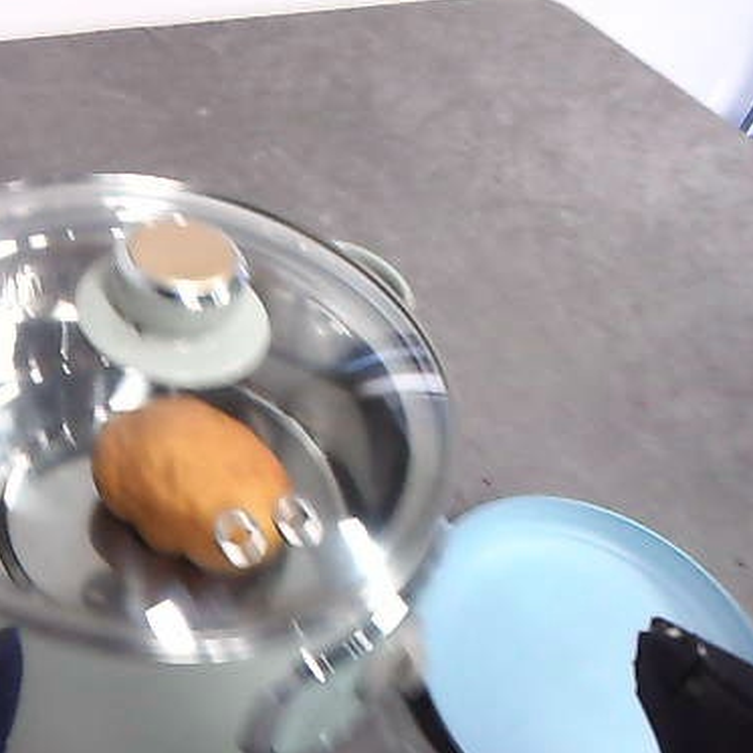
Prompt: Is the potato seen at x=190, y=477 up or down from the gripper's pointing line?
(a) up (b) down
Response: (b)

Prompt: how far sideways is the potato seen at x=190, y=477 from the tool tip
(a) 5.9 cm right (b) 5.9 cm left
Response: (b)

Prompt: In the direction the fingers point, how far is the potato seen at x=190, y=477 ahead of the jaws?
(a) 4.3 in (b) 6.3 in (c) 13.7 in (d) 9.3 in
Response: (d)

